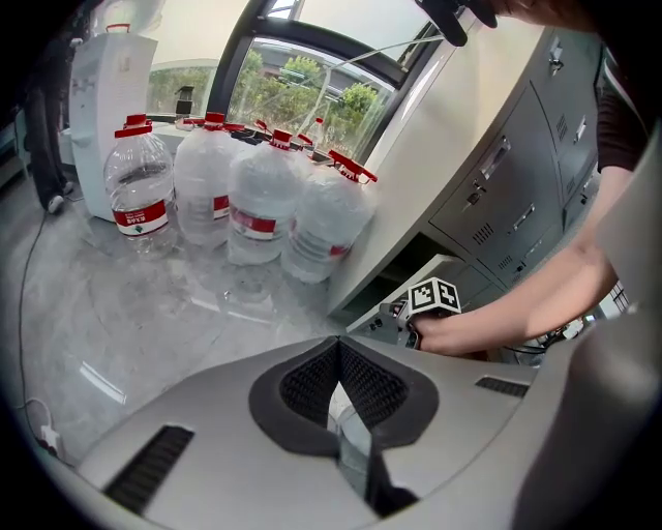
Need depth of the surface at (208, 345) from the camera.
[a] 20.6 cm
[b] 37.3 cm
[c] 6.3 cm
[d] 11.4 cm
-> [b] 37.3 cm
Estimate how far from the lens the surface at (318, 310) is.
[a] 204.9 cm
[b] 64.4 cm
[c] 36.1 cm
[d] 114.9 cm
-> [b] 64.4 cm
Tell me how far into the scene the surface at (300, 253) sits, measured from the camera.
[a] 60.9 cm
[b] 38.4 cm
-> [a] 60.9 cm
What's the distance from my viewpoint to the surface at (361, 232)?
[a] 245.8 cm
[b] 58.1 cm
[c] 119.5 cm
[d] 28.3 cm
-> [b] 58.1 cm
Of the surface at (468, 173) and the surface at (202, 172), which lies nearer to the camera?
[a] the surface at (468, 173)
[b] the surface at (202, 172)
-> [a] the surface at (468, 173)
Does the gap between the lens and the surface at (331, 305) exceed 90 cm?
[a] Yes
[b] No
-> [b] No
